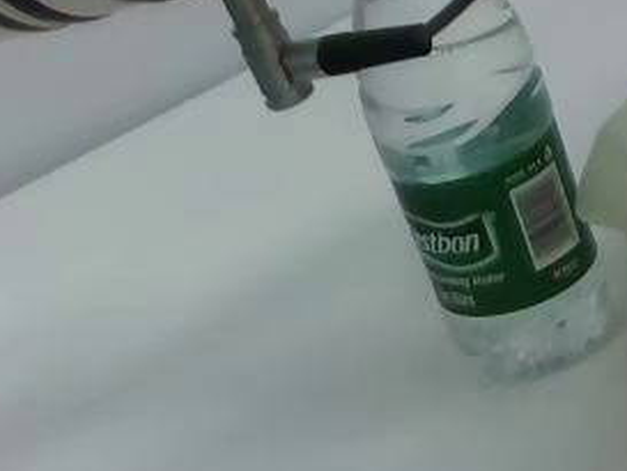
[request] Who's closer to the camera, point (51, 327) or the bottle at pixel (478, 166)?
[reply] bottle at pixel (478, 166)
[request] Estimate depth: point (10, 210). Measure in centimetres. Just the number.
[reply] 85.4
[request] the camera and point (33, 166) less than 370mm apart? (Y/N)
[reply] N.
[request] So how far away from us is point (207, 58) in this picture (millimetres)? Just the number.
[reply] 924
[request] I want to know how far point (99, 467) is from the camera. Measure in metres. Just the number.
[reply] 0.539
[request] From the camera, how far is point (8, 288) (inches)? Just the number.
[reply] 29.3
